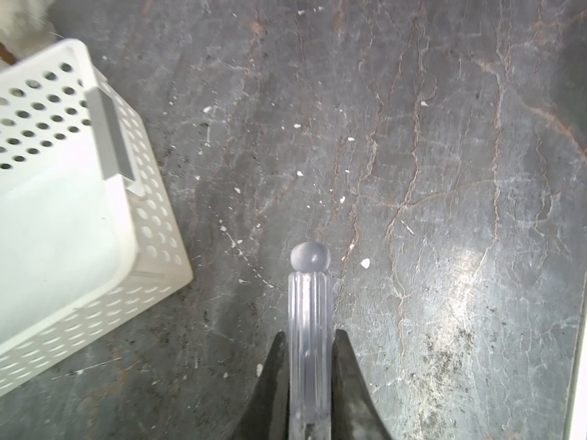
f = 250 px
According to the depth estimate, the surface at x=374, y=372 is 6.9 inches from the camera.
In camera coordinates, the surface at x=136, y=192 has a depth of 7.5 inches.
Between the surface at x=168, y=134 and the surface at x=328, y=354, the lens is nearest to the surface at x=328, y=354.
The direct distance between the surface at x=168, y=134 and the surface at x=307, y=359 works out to 11.0 inches.
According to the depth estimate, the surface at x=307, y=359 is 2.8 inches from the camera.
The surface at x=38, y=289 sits 9.8 inches from the camera.
